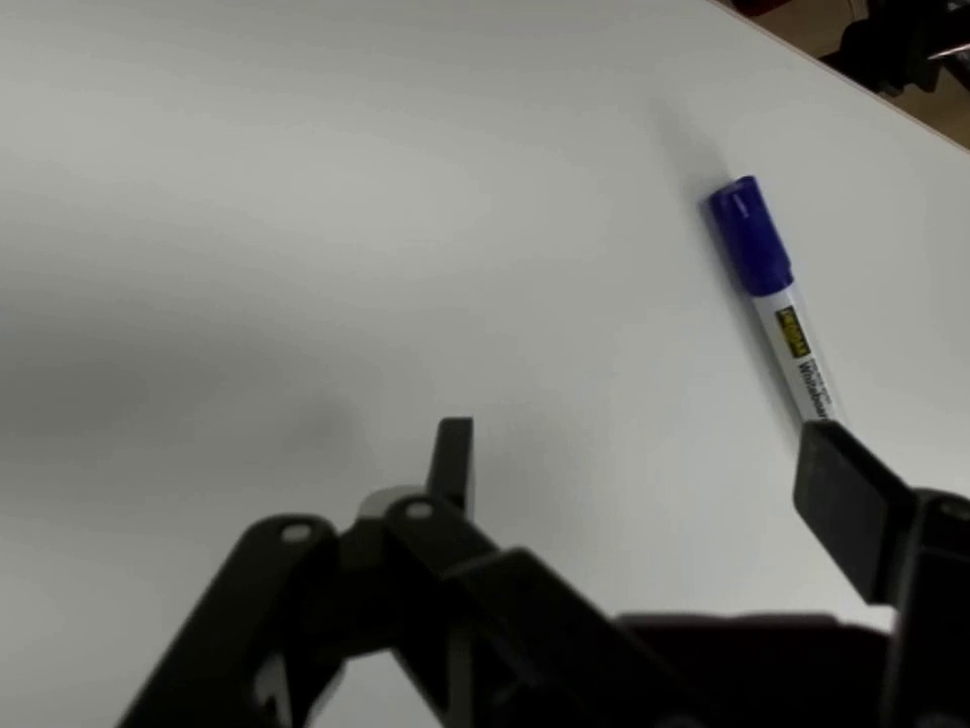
the blue cap length estimate = 4 cm.
